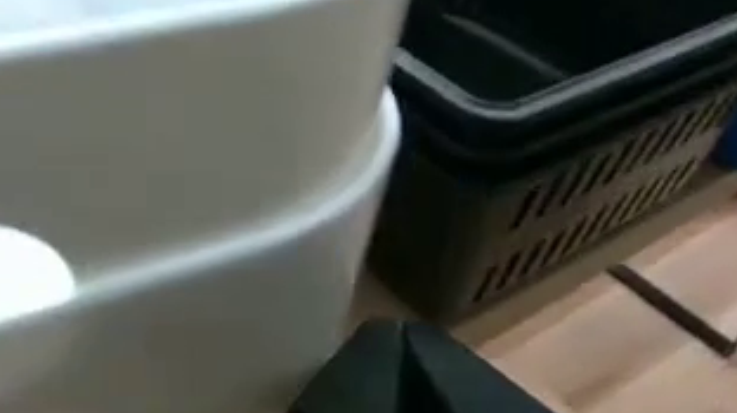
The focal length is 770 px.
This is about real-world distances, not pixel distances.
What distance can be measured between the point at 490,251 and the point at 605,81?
0.125 feet

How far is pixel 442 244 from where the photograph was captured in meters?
0.146

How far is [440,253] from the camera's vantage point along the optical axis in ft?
0.491

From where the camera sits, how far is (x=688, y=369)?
1.194 feet

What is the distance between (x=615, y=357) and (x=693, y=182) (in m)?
0.168

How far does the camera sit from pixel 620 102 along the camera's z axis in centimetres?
14.2

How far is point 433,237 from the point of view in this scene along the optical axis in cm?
14.8

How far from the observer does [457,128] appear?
0.125m

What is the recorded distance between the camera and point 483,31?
0.818 feet

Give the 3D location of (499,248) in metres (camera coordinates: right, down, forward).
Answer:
(0.026, 0.008, 0.152)

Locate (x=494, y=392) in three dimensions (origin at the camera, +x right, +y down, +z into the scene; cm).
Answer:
(1.3, 2.0, 8.0)

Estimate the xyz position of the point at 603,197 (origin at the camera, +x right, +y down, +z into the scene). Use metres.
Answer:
(0.052, -0.002, 0.171)

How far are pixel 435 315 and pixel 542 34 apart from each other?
109 millimetres

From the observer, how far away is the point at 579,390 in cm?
35.0

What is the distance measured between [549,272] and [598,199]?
0.024 meters

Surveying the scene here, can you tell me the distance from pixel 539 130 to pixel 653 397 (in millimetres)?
262

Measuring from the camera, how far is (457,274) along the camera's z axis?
152 millimetres

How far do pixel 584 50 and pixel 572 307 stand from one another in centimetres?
19.5
